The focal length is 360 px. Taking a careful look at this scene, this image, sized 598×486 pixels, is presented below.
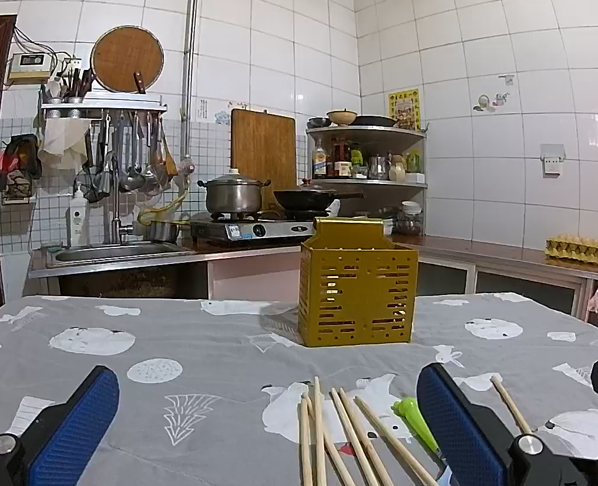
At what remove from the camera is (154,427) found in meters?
0.255

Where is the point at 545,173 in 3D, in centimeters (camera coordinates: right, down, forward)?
(131.7, -38.9, 158.4)

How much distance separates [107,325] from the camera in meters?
0.469

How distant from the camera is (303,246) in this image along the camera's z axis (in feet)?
1.636

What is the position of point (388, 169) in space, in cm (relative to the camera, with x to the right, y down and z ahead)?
(54.4, -44.5, 212.5)

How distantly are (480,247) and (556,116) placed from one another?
85.9 cm

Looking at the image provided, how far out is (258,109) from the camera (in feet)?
6.497

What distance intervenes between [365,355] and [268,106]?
1866mm

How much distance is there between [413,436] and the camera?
26.3 centimetres

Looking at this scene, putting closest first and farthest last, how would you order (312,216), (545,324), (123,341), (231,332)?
1. (123,341)
2. (231,332)
3. (545,324)
4. (312,216)

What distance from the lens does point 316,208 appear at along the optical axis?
177.5 centimetres

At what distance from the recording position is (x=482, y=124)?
184.2cm

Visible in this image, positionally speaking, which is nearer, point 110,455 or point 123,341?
point 110,455

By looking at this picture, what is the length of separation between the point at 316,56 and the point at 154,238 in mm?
1617

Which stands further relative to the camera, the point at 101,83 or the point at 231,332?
the point at 101,83

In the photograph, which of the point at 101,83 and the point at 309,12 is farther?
the point at 309,12

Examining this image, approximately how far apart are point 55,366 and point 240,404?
0.219m

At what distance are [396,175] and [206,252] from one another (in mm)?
1332

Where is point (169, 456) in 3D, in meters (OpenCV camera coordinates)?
(-0.094, 0.158, 0.223)

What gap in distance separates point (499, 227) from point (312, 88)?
142.7 centimetres

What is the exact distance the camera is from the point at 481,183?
188.9cm

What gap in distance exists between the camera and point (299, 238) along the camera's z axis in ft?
5.200

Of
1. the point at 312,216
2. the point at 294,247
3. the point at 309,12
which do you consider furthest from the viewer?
the point at 309,12
